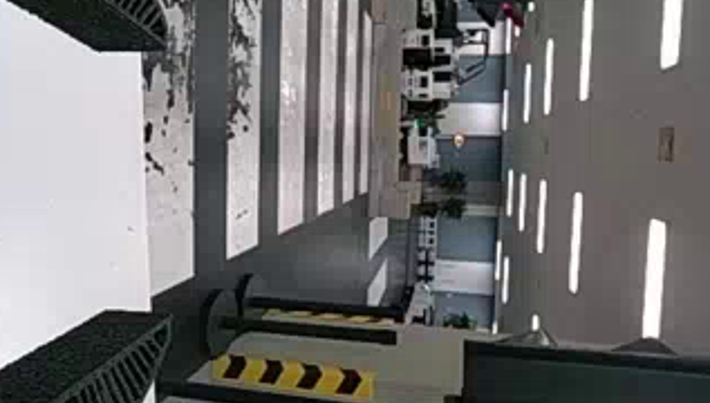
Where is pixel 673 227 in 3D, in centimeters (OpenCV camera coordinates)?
(227.1, 18.3, 348.6)

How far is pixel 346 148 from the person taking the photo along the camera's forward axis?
198.95 inches

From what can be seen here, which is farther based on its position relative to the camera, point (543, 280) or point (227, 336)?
point (543, 280)

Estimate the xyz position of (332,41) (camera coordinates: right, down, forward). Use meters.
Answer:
(-0.203, -1.435, 4.286)

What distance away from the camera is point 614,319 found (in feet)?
15.265

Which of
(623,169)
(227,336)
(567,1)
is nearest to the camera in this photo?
(227,336)

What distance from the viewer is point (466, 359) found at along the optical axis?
59.58 inches

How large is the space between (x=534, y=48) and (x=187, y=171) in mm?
9052

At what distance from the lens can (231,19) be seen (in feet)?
7.812

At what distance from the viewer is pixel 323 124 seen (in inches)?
163.42

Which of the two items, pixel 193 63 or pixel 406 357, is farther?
pixel 406 357

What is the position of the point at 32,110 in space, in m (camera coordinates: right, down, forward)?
(-0.284, -0.080, 0.418)

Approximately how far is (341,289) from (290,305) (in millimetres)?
2453

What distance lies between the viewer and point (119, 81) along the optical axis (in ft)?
1.728

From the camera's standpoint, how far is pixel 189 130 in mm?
2058

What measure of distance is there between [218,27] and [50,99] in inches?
78.28

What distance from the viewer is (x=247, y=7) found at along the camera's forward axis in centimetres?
254.7

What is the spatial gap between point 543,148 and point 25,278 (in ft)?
28.940

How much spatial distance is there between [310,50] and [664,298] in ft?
10.554

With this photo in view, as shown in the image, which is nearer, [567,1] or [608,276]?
[608,276]

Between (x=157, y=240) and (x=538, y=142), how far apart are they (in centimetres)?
811.5

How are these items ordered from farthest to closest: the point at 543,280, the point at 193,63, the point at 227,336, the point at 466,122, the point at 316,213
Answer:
the point at 466,122
the point at 543,280
the point at 316,213
the point at 227,336
the point at 193,63

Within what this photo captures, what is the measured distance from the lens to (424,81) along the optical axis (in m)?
8.959
